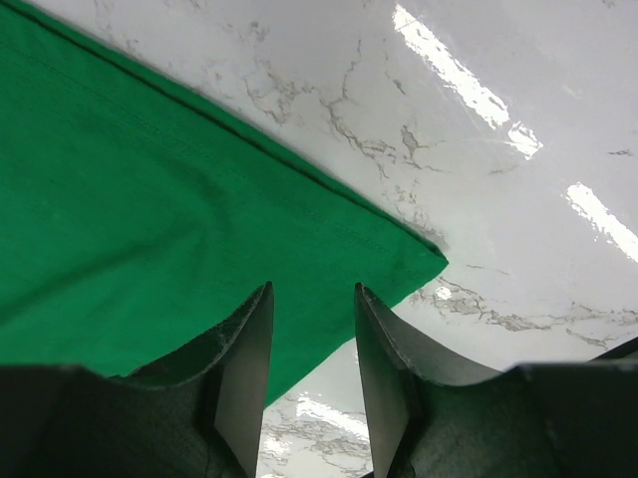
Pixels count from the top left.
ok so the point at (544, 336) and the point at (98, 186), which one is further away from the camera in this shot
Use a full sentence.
Between the point at (544, 336) and the point at (98, 186), the greater distance from the camera belongs to the point at (544, 336).
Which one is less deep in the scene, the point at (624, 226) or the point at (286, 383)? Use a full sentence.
From the camera's viewpoint, the closer of the point at (624, 226) and the point at (286, 383) is the point at (624, 226).
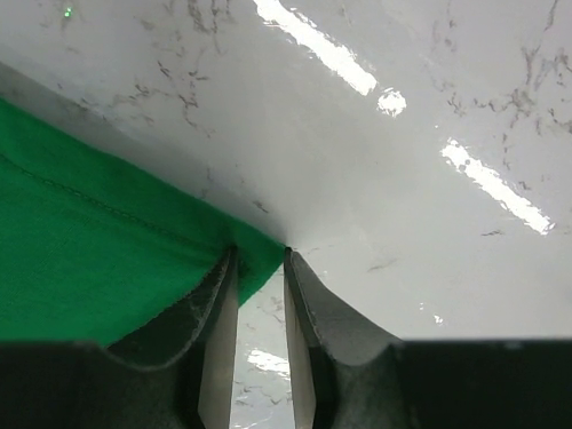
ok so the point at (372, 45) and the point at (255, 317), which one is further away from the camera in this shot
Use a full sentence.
Between the point at (372, 45) and the point at (255, 317), the greater distance from the camera belongs to the point at (255, 317).
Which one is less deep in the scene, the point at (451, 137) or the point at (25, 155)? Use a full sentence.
From the camera's viewpoint, the closer of the point at (451, 137) and the point at (25, 155) is the point at (25, 155).
